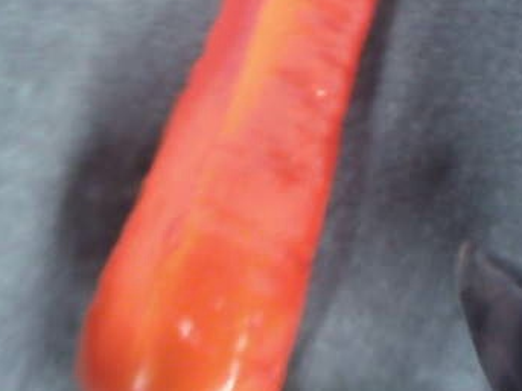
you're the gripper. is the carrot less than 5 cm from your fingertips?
yes
